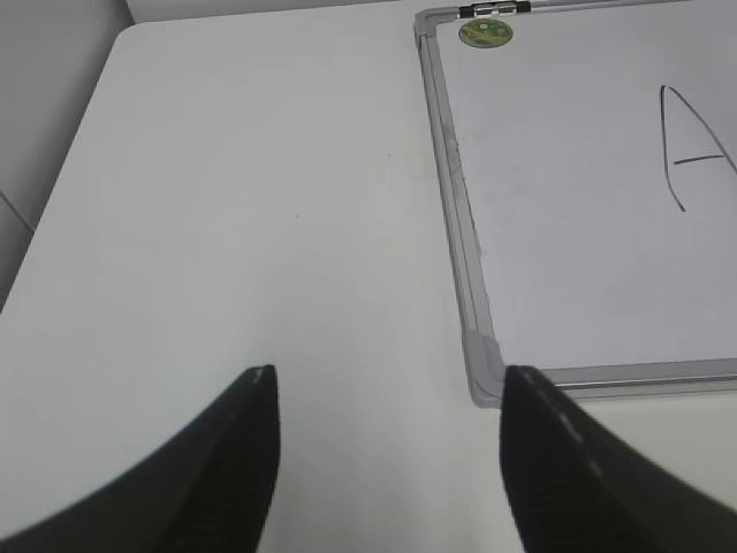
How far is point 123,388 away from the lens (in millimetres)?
382

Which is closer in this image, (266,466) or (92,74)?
(266,466)

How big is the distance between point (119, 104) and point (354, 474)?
0.449 m

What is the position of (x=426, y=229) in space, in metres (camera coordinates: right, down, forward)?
(0.046, -0.022, 0.450)

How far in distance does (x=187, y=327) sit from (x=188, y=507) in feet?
1.165

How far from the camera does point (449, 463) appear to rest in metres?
0.336

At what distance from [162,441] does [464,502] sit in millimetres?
187

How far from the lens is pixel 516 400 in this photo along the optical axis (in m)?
0.105

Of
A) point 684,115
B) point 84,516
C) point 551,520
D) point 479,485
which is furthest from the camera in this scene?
point 684,115

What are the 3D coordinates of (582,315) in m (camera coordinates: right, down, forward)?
(0.145, 0.039, 0.387)

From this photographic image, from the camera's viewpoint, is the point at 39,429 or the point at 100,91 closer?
the point at 39,429

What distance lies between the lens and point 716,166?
1.520ft

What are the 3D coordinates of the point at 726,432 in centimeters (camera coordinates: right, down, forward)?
(21.1, 10.3, 33.8)

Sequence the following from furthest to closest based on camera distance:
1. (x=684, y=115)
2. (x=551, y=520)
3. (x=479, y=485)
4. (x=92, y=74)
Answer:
1. (x=92, y=74)
2. (x=684, y=115)
3. (x=479, y=485)
4. (x=551, y=520)

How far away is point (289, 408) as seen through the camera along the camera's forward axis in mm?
365

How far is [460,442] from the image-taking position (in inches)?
13.53

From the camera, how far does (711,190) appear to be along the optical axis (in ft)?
1.470

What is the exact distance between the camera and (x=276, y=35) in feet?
2.111

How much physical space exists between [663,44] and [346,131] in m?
0.333

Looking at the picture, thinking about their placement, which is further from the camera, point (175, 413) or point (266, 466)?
point (175, 413)

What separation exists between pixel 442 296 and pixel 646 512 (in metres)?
0.342

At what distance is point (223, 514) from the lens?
0.280ft

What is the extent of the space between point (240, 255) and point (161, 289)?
6.3 cm
